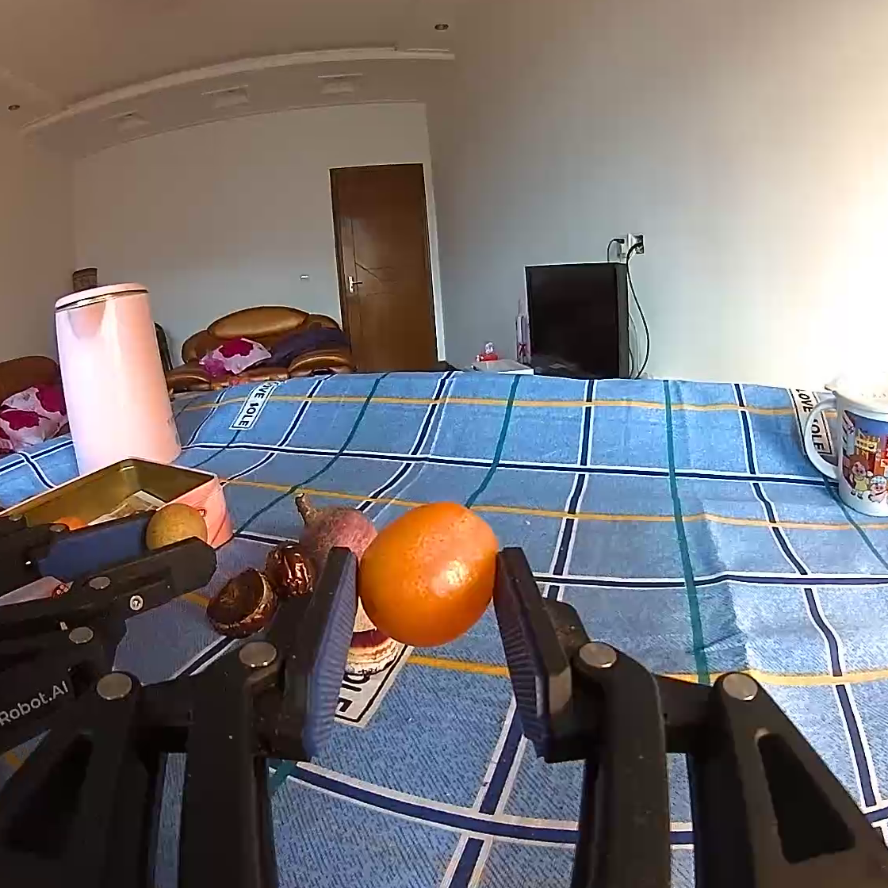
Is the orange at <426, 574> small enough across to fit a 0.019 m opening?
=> No
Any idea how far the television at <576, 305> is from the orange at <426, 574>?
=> I get 1.885 m.
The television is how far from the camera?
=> Close to 1.810 m.
